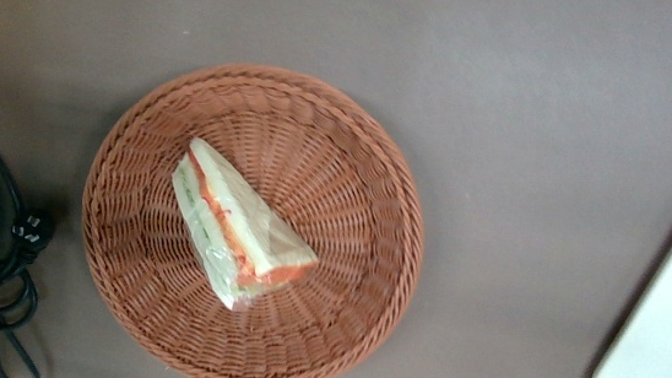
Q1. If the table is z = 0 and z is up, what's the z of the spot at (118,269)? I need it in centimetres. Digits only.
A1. 4.2

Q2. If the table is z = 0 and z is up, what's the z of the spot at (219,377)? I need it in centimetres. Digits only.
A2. 5.4

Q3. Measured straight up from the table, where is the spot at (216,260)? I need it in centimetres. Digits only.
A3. 12.2

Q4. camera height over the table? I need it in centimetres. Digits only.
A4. 43.9

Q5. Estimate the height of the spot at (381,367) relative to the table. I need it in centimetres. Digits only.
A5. 0.0

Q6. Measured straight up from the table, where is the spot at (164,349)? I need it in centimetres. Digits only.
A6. 4.9

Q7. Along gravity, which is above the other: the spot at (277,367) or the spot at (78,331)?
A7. spot at (277,367)

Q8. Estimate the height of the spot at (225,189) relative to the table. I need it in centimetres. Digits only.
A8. 7.5

